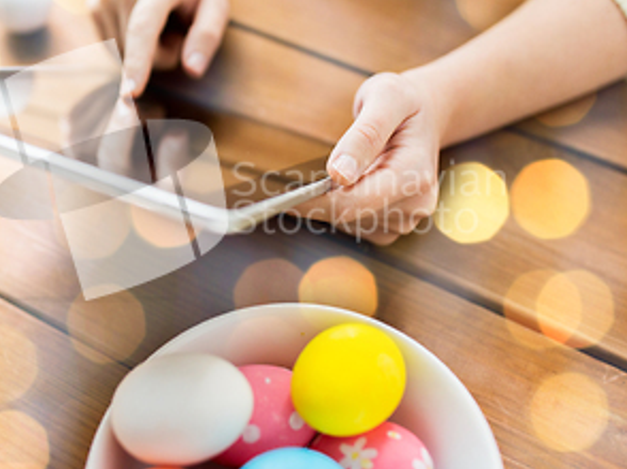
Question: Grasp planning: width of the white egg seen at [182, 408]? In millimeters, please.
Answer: Around 41 mm

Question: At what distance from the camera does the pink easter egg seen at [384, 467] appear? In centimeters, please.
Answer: Around 31.5 cm

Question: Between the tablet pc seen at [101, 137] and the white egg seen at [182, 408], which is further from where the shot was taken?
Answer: The tablet pc

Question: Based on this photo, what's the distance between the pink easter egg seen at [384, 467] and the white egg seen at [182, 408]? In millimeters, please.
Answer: Around 79 mm

